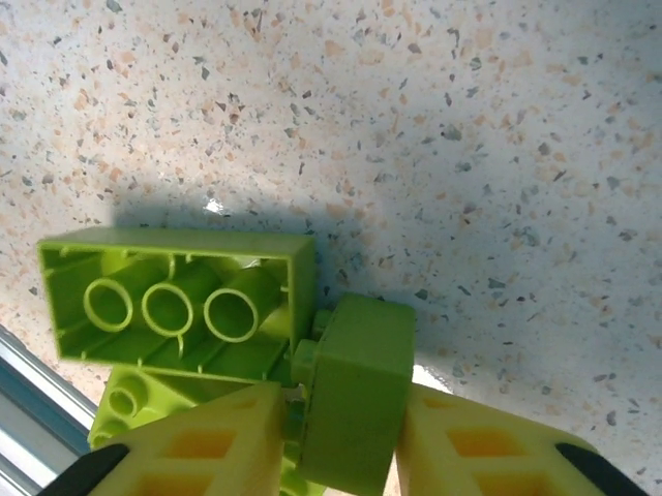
Q1. Calculate the distance from the spot at pixel 613,41 to the lime lego located at 357,399. I need it in millimetres. No need to be exact.
A1. 90

Q2. Need depth of the lime lego located at 357,399 from the camera. I need it in millimetres. No need to be exact.
A2. 80

Q3. The spot at pixel 280,213 is less than 80 millimetres from camera, true?
A3. no

Q4. For this image, is the upturned lego located at 175,304 less than 130 millimetres away from the camera?
A4. yes

Q5. Find the distance between the spot at pixel 465,241 and the camera. I need it in millimetres. No need to be exact.
A5. 98

Q6. Please tell me the depth of the spot at pixel 342,29 as seen from the camera. I need it in millimetres. No need to be exact.
A6. 92

Q7. Taking depth into account, what's the distance between the upturned lego located at 175,304 and the spot at pixel 525,91 (millimetres)? No need to be exact.
A7. 95

Q8. The spot at pixel 129,100 is how far from the camera (millimetres)? No need to be exact.
A8. 107

